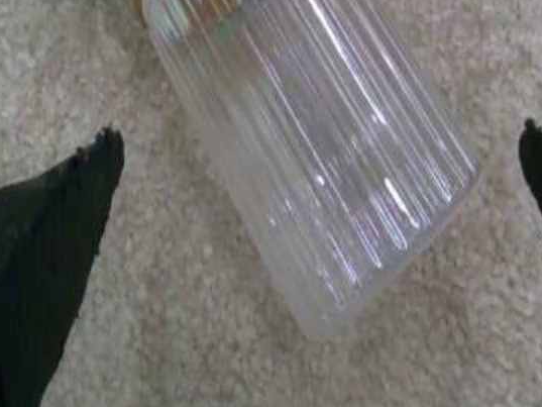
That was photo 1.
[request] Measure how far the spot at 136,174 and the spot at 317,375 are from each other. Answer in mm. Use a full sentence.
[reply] Measured in 3D, the distance from the spot at 136,174 to the spot at 317,375 is 65 mm.
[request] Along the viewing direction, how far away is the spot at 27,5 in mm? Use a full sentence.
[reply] The spot at 27,5 sits 149 mm from the camera.
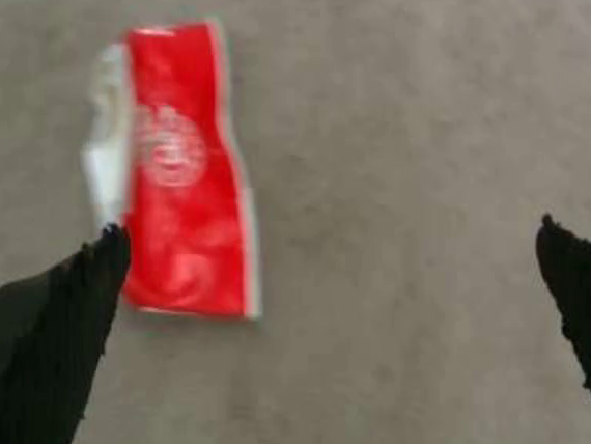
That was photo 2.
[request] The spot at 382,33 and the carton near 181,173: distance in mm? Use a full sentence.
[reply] The actual distance between the spot at 382,33 and the carton near 181,173 is close to 194 mm.
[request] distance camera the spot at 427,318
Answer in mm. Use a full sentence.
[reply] The spot at 427,318 sits 354 mm from the camera.
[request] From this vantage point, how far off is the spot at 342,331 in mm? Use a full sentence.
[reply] The spot at 342,331 appears at a camera distance of 341 mm.
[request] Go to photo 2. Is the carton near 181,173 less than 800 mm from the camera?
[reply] Yes.
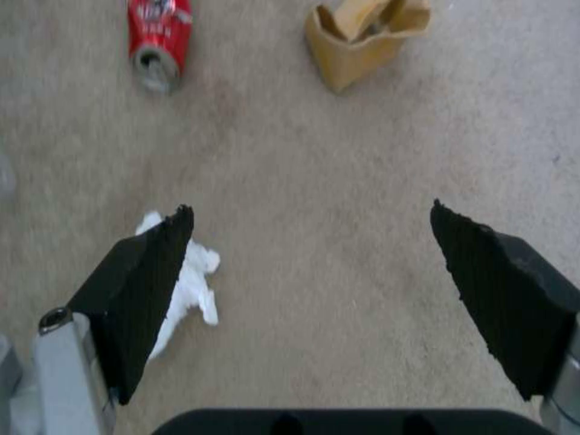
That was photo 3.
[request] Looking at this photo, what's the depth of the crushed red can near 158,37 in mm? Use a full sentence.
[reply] The depth of the crushed red can near 158,37 is 327 mm.
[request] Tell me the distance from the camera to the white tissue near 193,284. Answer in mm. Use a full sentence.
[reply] Relative to the camera, the white tissue near 193,284 sits at a depth of 288 mm.
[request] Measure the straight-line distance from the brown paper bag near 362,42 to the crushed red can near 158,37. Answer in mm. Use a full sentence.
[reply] The distance of the brown paper bag near 362,42 from the crushed red can near 158,37 is about 236 mm.
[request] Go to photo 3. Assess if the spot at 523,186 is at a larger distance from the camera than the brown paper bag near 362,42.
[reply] Yes.
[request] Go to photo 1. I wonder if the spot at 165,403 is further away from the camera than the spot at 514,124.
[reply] No.
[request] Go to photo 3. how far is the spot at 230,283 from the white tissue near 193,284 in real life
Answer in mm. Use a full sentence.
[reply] The white tissue near 193,284 and the spot at 230,283 are 41 mm apart.
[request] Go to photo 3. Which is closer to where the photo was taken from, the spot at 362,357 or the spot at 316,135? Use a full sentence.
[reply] Between the spot at 362,357 and the spot at 316,135, the one closer to the camera is the spot at 362,357.
